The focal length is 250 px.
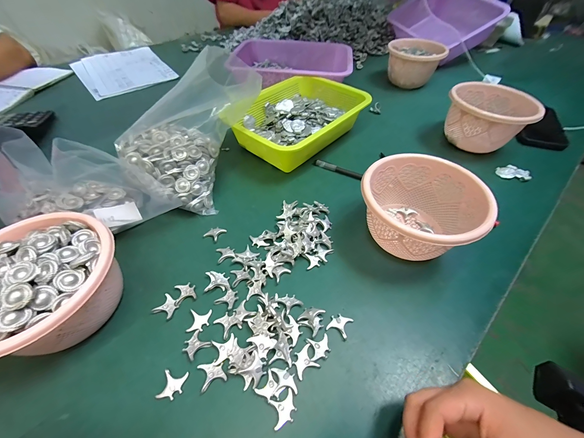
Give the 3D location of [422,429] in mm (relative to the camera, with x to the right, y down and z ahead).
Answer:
(93, 151, 179)

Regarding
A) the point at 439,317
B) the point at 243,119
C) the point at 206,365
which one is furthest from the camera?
the point at 243,119

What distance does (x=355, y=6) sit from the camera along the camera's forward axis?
825 millimetres

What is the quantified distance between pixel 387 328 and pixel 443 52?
26.41 inches

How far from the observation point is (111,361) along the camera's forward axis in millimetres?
264

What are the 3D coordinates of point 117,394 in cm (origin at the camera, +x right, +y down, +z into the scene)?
(-17.0, 17.1, 24.4)

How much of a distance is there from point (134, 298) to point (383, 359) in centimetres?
29.6

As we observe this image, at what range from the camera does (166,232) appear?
1.209 ft

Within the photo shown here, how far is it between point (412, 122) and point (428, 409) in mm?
524

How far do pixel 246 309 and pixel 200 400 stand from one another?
0.09 meters

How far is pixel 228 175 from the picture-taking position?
1.497 feet

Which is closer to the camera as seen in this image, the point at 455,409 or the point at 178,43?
the point at 455,409

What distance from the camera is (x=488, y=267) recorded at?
0.33m

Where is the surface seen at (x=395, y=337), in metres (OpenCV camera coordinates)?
(0.115, 0.131, 0.277)

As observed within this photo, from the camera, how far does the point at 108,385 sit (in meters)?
0.25

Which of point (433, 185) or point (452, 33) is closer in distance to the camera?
point (433, 185)

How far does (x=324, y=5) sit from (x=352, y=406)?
1.00 meters

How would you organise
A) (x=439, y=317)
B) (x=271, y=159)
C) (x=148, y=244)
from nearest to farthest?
(x=439, y=317) → (x=148, y=244) → (x=271, y=159)

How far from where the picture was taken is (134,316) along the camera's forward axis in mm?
295

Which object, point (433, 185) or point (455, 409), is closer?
point (455, 409)

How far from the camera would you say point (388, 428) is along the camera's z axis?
223 millimetres

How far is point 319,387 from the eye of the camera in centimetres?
24.6

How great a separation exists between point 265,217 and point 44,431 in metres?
0.31
